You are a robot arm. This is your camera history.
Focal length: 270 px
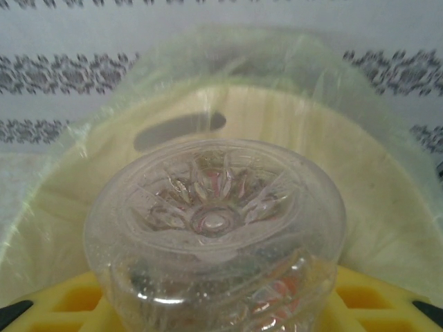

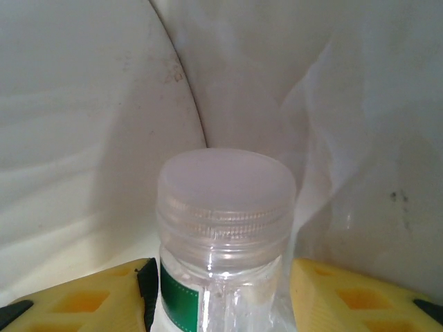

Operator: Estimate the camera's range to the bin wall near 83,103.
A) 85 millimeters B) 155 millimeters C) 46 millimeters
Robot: A
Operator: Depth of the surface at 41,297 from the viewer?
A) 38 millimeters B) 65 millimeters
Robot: B
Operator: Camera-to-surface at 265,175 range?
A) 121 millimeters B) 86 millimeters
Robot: B
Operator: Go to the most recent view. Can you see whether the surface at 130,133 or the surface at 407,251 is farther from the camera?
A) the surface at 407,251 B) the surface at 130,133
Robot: B
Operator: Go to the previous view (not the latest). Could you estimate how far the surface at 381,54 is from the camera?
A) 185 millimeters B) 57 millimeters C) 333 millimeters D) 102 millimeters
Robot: C
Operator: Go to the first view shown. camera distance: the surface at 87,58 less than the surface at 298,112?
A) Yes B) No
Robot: B
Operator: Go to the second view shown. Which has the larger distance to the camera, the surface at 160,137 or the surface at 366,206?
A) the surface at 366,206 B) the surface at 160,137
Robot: B
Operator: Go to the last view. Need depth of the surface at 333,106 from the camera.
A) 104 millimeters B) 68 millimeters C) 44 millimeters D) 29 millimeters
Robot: B
